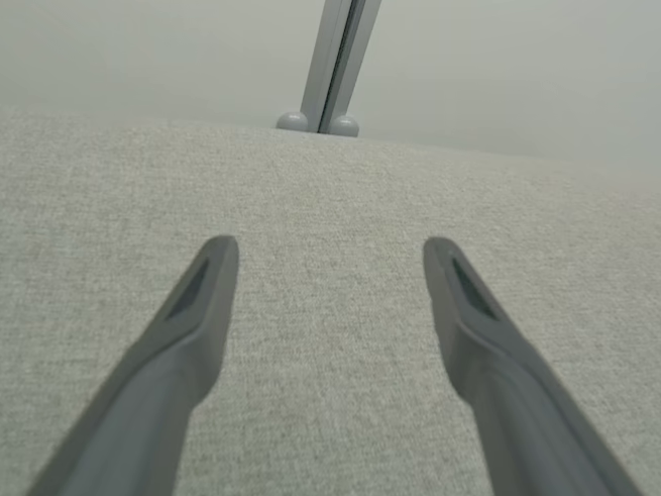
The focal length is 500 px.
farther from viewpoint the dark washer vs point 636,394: not found
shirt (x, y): no shirt in view
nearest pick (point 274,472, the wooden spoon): can't see any wooden spoon
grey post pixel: 353,1
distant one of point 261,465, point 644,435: point 644,435
